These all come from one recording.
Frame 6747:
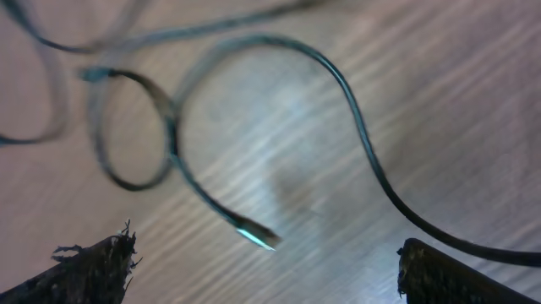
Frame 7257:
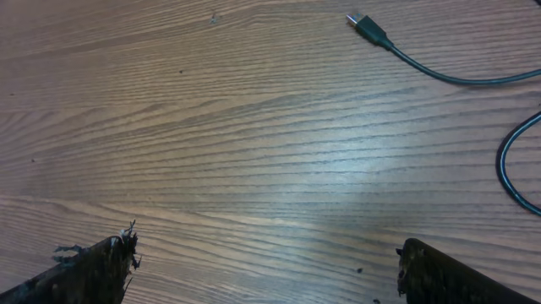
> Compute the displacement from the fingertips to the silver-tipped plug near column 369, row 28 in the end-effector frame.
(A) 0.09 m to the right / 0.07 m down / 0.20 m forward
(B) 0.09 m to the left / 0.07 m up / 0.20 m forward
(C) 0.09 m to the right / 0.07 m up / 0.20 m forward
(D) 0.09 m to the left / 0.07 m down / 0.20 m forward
(C)
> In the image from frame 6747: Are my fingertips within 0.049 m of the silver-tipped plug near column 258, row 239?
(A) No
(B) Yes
(A)
